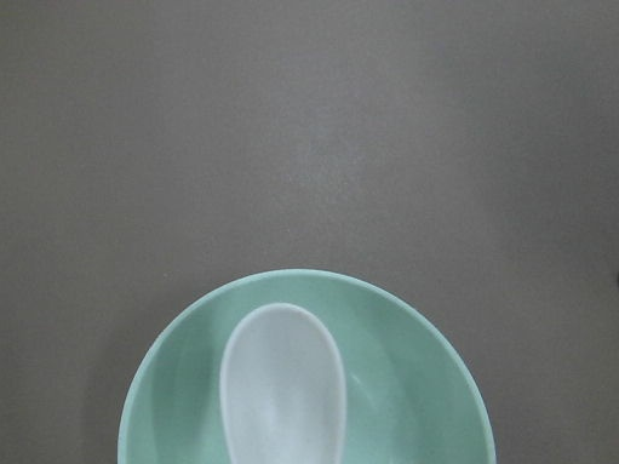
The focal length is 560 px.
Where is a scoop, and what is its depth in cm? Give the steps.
Pixel: (284, 399)
Edges: (227, 442), (343, 442)
Span in the image = 343 − 227 = 116 px
Real span ≈ 3.6 cm
Depth = focal length × real span / span in the image = 560 × 3.6 / 116 = 17.4 cm
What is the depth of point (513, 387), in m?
0.269
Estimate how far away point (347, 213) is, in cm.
30.3
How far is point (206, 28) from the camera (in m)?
0.354
